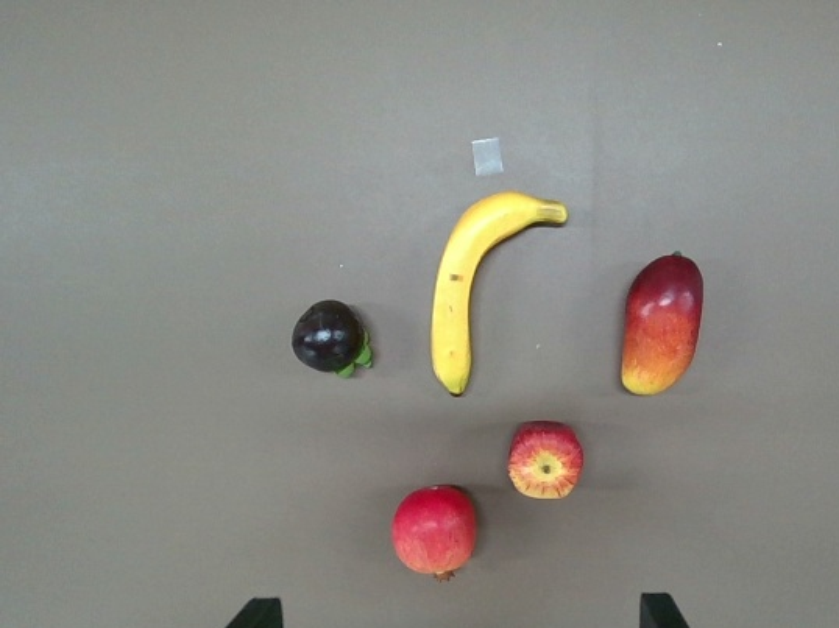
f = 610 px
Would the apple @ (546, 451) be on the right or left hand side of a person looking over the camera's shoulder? right
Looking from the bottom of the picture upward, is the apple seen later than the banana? no
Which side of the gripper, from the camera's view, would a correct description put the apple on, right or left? right
